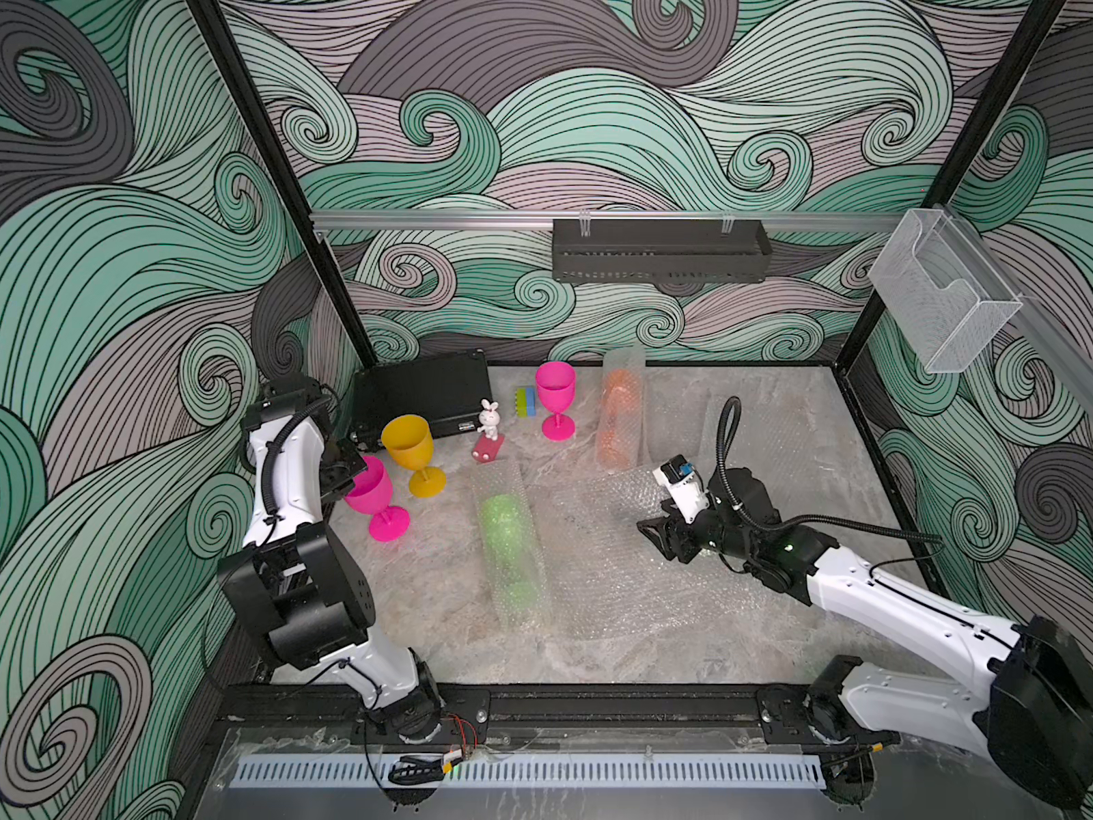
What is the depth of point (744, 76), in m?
0.803
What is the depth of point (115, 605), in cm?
59.6
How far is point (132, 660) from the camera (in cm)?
62.0
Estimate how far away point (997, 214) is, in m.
0.823
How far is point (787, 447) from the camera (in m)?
1.068
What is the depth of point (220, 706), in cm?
75.6
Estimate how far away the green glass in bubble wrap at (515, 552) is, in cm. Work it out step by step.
Endpoints: (499, 470), (531, 633)
Actual size ≈ 28.6 cm
Apparent size = √((531 - 499)² + (633 - 470)²) = 166 px
Focal length ≈ 500 px
Distance from the camera = focal length · actual size / apparent size = 500 · 28.6 / 166 = 86.1 cm
